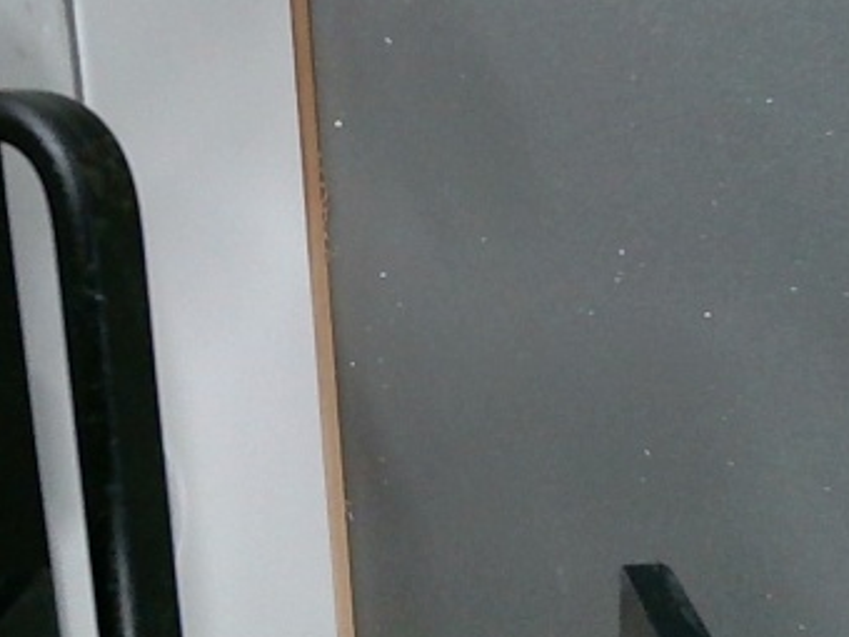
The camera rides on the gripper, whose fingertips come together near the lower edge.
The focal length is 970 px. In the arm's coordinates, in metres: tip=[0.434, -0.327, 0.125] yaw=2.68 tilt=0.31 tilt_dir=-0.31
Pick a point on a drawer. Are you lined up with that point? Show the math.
Drawer: pixel (183, 281)
Where the gripper would land: (503, 412)
Gap right in the image: about -0.054 m
Gap up in the image: about 0.052 m
Image right, in the arm's axes = (cos(yaw), sin(yaw)) = (cos(2.68), sin(2.68)) = (-0.895, 0.445)
Image up, in the arm's axes = (-sin(yaw), cos(yaw)) = (-0.445, -0.895)
Move = gap right * image right + gap up * image up = -0.054 * (-0.895, 0.445) + 0.052 * (-0.445, -0.895) = (0.025, -0.071) m
New position = tip + move = (0.434, -0.327) + (0.025, -0.071) = (0.459, -0.398) m
Distance to move = sqrt(0.025^2 + (-0.071)^2) = 0.075 m
Lined up (within 0.02 m)? 0.075 >= 0.02, so no
